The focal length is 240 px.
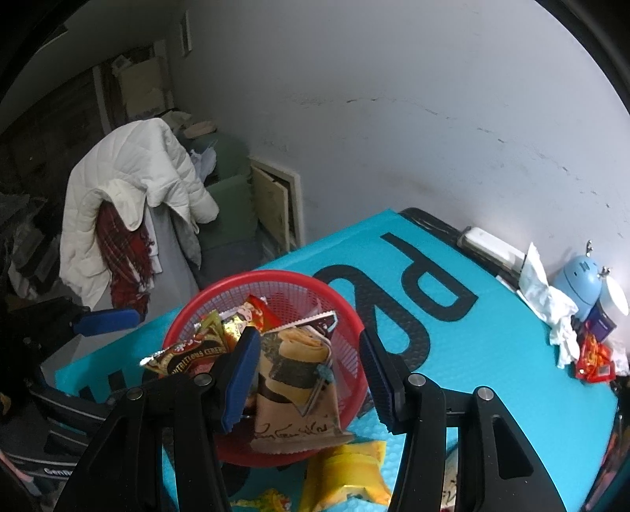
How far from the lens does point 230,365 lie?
0.086m

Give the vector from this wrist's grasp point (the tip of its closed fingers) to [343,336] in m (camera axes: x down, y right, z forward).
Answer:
(0.020, 0.026, 0.068)

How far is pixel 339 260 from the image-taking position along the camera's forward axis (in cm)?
32.9

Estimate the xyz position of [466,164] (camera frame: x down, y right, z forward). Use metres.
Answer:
(-0.182, 0.270, 0.327)

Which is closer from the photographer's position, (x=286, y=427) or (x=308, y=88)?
(x=286, y=427)

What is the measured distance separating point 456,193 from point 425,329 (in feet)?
0.918

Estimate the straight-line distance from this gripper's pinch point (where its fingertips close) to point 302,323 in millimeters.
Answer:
54

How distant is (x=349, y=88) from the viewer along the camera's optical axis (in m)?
0.434

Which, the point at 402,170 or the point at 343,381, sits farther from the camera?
the point at 402,170

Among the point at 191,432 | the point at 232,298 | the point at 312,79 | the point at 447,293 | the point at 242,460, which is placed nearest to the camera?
the point at 191,432

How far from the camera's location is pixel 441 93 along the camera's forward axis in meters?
0.288

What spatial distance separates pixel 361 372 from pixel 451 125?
1.341 ft

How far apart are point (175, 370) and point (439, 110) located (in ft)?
1.645

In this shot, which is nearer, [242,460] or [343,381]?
[242,460]

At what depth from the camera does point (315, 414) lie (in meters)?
0.127

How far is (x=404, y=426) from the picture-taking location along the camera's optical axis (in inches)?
2.50

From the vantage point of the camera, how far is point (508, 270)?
28.3 cm

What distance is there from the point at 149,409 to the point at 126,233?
655 mm

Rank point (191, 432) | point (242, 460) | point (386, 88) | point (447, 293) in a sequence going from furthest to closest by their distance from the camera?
1. point (386, 88)
2. point (447, 293)
3. point (242, 460)
4. point (191, 432)

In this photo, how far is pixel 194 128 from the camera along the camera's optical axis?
1.178 metres

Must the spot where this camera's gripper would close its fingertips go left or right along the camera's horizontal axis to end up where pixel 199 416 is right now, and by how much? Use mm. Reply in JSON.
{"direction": "left", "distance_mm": 35}

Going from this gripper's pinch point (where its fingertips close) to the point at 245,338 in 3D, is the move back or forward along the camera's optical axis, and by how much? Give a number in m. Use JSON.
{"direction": "back", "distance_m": 0.025}

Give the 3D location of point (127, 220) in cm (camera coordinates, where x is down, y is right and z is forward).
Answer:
(-12.5, -47.1, 48.6)

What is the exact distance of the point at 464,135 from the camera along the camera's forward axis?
0.988 ft

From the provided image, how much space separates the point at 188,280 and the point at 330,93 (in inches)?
25.01

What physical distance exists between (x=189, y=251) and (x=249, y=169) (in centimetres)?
50.2

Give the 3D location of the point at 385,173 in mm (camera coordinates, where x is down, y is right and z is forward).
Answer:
(-213, 167, 490)
